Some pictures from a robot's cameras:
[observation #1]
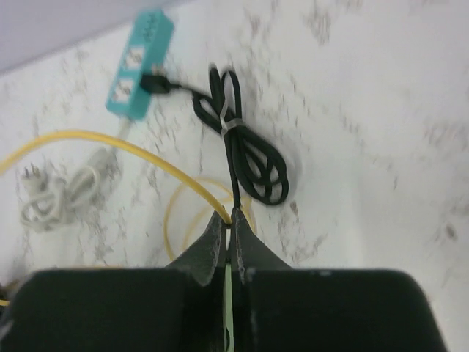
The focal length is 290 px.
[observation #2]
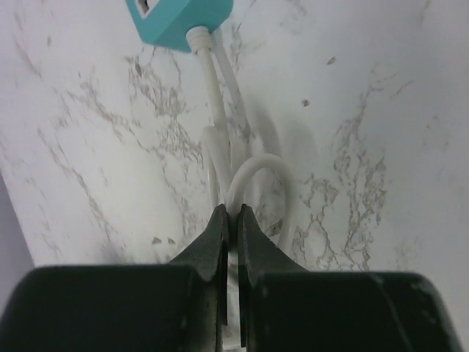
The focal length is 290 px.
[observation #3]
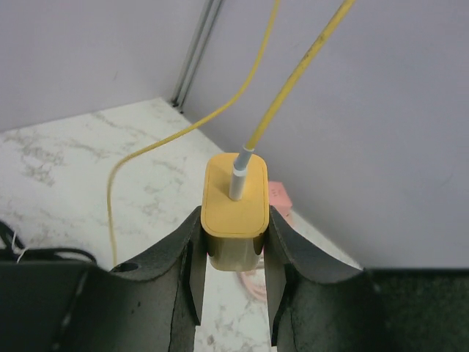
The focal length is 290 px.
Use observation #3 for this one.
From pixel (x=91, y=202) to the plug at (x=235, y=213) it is 0.412 meters.
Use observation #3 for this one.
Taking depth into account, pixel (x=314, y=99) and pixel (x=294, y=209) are 0.257 meters apart.
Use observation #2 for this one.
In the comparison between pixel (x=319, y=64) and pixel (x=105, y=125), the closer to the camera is pixel (x=319, y=64).
